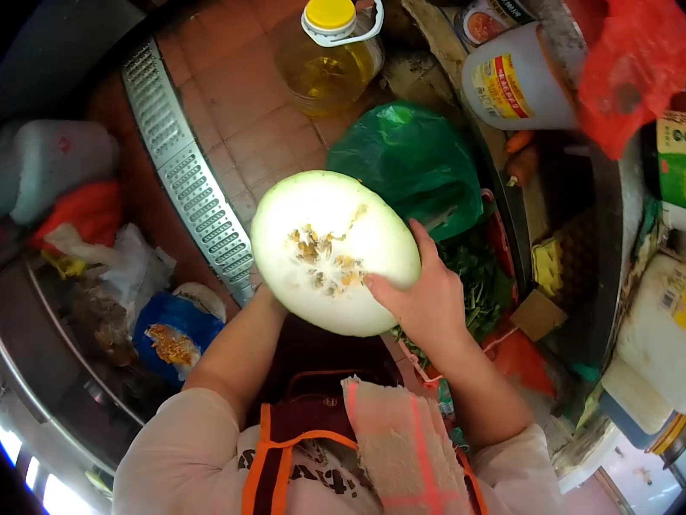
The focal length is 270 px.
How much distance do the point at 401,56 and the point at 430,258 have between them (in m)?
0.71

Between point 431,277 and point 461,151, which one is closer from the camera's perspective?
point 431,277

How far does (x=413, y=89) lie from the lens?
64.4 centimetres

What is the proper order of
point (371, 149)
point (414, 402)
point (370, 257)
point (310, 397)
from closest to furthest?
1. point (414, 402)
2. point (370, 257)
3. point (310, 397)
4. point (371, 149)

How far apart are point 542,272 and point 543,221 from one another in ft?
0.41

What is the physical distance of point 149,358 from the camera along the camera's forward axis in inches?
29.67

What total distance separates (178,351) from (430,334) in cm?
87.0

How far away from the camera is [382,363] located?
1.790ft

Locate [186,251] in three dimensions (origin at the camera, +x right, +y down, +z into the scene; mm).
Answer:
(-630, -20, 931)

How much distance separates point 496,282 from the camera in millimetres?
610

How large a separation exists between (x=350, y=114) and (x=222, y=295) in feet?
2.77

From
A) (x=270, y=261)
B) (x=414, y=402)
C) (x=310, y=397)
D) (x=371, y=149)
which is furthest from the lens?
(x=371, y=149)

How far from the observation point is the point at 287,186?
273 mm

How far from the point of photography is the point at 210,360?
300mm

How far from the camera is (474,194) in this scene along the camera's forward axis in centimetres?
39.5

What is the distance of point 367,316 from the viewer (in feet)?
0.99

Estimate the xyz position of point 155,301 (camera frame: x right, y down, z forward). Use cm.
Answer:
(-61.3, 14.7, 69.8)

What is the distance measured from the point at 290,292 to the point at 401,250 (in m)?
0.15

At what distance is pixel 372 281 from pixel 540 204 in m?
0.49

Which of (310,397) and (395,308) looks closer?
(395,308)

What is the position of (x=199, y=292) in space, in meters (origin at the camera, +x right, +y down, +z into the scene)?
(-0.556, 0.136, 0.909)

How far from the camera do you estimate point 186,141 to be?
0.80 metres
